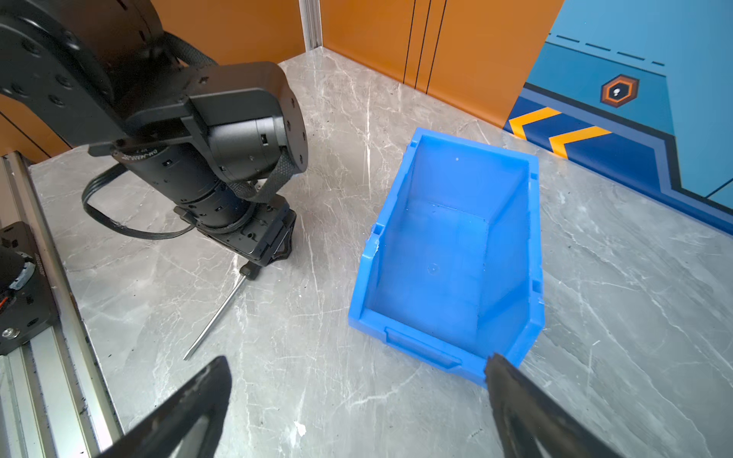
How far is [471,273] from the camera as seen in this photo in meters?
0.343

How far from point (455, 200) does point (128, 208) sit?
0.514m

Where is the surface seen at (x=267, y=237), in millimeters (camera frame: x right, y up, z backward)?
(-93, -16, -262)

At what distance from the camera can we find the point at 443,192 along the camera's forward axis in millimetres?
389

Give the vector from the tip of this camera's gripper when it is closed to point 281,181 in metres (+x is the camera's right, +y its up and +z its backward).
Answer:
(-0.056, 0.078, -0.096)

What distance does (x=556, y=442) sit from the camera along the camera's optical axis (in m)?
0.062

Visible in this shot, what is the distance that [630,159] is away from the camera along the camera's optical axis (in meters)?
0.450

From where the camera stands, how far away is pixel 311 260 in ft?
1.170

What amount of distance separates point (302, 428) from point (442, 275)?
0.225 meters

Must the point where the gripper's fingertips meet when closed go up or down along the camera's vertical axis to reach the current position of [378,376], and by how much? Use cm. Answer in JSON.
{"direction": "down", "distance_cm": 10.6}

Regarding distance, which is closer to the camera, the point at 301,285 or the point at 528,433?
the point at 528,433

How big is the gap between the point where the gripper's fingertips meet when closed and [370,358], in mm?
214

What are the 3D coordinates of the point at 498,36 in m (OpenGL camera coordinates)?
(0.265, 0.328, -0.486)

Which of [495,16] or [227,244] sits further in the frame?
[495,16]

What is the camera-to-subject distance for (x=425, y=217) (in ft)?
1.298

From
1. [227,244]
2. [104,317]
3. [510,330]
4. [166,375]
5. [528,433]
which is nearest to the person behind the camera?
[528,433]

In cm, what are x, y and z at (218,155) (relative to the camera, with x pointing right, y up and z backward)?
(-9.3, 4.1, -17.0)

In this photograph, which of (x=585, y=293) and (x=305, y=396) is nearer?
(x=305, y=396)

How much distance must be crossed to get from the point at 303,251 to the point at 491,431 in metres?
0.281

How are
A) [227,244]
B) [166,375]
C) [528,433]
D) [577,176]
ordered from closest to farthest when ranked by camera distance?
[528,433]
[227,244]
[166,375]
[577,176]

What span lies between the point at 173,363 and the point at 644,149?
0.746 metres

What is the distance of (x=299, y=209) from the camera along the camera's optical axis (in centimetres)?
40.8

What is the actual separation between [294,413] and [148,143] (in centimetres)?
25.6

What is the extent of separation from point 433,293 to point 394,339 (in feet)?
0.311

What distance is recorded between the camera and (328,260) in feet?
1.170

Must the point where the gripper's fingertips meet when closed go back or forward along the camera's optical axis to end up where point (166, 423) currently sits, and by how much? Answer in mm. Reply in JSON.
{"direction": "back", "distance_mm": 29}

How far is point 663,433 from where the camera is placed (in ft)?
0.820
